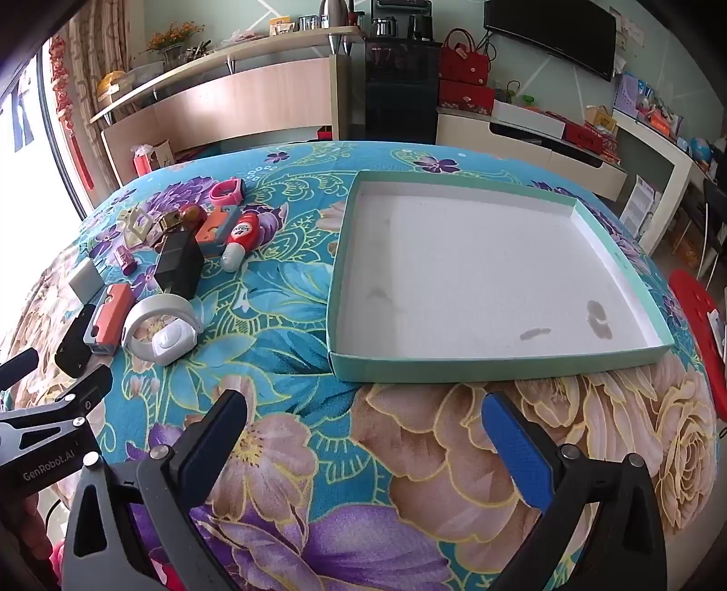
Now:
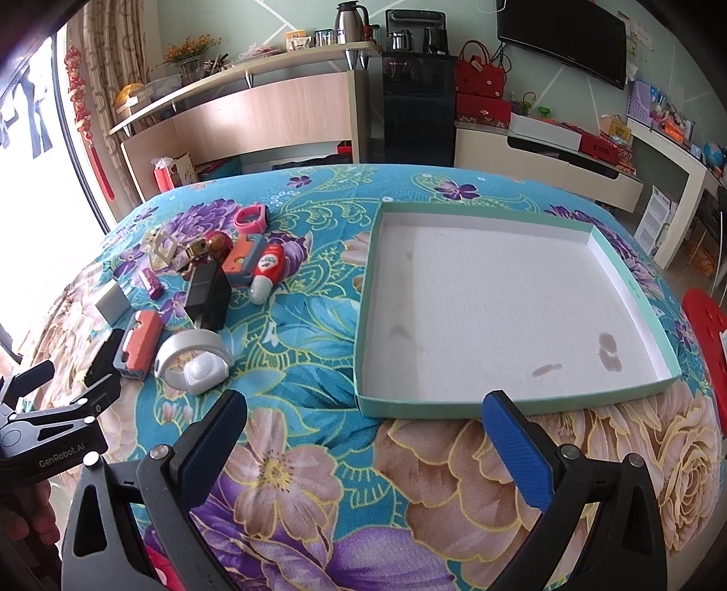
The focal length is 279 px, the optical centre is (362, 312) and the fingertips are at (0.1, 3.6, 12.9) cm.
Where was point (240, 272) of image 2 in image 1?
[213, 241]
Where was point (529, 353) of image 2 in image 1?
[515, 318]
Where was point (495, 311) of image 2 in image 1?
[477, 275]
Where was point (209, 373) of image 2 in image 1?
[177, 341]
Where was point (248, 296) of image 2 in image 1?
[220, 265]
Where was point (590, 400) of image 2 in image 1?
[581, 363]
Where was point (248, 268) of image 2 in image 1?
[222, 237]
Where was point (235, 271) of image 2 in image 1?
[208, 240]
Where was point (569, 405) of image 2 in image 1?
[560, 369]
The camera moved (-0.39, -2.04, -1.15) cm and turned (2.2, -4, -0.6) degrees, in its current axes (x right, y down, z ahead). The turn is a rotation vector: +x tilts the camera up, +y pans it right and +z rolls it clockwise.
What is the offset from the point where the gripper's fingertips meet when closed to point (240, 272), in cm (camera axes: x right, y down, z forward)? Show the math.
Match in image 1: (213, 241)
Lens distortion: too large to triangulate
Depth by eye ≈ 25.6 cm
Right of the camera ≈ -12.1 cm
Down from the camera ≈ -3.9 cm
From the fingertips = (right, down, depth) - fingertips = (-12.1, -3.9, 25.6) - (0.1, 3.6, 12.9) = (-12.2, -7.5, 12.7) cm
Would closing now pinch that exact spot? no
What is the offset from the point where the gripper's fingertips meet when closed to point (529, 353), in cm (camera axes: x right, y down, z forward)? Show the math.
Match in image 1: (515, 318)
Lens distortion: too large to triangulate
Depth by eye ≈ 18.7 cm
Right of the camera ≈ 13.0 cm
Down from the camera ≈ 3.2 cm
From the fingertips = (right, down, depth) - fingertips = (13.0, 3.2, 18.7) - (0.1, 3.6, 12.9) = (12.9, -0.4, 5.8) cm
Would closing now pinch that exact spot? no
